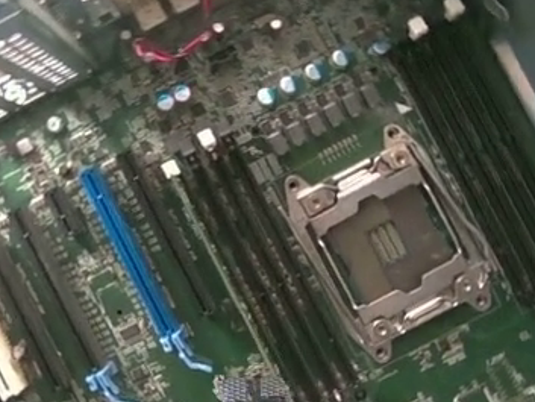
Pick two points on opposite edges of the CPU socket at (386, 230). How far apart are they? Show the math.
Real span ≈ 8.3 cm
Edge pixels: (354, 168), (432, 317)
Span in the image = √((432 − 354)² + (317 − 168)²) = 168 px
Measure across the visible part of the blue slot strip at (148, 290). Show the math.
Real span ≈ 11.0 cm
Edge pixels: (82, 172), (193, 369)
Span in the image = √((193 − 82)² + (369 − 172)²) = 226 px
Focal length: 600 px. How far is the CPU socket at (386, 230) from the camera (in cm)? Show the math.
Distance = focal length × real span ÷ span in the image = 600 × 8.3 ÷ 168 = 29.6 cm
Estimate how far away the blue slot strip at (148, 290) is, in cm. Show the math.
Distance = focal length × real span ÷ span in the image = 600 × 11.0 ÷ 226 = 29.2 cm
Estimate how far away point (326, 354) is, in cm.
29.8
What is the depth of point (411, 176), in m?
0.293
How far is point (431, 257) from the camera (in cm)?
29.8
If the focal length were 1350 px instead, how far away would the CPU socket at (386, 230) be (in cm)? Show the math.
Distance = focal length × real span ÷ span in the image = 1350 × 8.3 ÷ 168 = 66.7 cm
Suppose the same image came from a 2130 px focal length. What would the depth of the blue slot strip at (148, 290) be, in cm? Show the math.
Distance = focal length × real span ÷ span in the image = 2130 × 11.0 ÷ 226 = 103.7 cm
